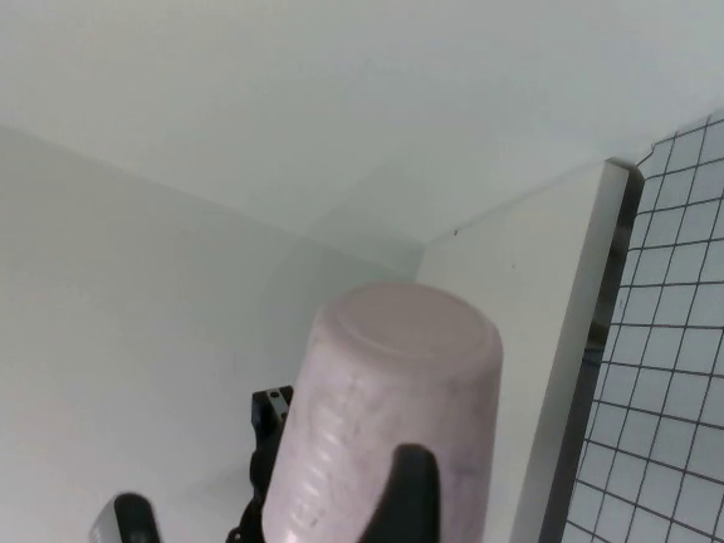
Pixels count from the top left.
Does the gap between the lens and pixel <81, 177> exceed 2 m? No.
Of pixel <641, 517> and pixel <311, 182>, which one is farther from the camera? Pixel <311, 182>.
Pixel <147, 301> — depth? Approx. 1.5 m.
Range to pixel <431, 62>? Approx. 0.8 m.
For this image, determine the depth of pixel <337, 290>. Approx. 1.6 m.
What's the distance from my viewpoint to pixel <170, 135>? Approx. 1.3 m.
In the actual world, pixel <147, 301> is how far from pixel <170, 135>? Approx. 0.4 m.
